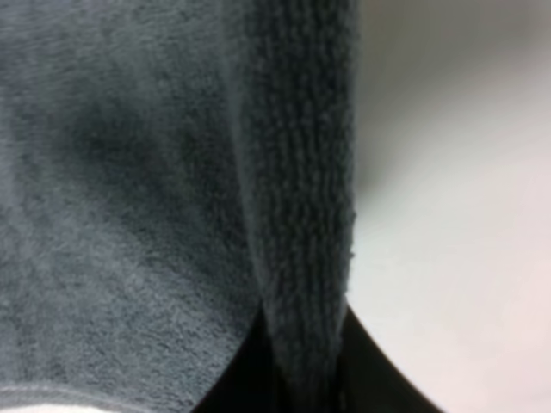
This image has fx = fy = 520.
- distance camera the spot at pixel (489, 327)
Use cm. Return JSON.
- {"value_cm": 20.2}
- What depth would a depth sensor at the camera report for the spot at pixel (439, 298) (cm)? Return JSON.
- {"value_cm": 19.8}
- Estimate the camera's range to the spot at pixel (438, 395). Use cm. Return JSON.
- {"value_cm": 20.8}
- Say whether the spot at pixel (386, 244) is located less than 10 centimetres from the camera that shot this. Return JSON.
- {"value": false}
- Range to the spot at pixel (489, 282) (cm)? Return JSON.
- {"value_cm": 19.7}
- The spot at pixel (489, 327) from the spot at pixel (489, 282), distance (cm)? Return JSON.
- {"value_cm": 1.9}
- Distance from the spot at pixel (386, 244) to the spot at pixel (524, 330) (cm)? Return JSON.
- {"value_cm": 6.6}
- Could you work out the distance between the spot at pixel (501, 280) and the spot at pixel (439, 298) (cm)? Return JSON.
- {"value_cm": 2.4}
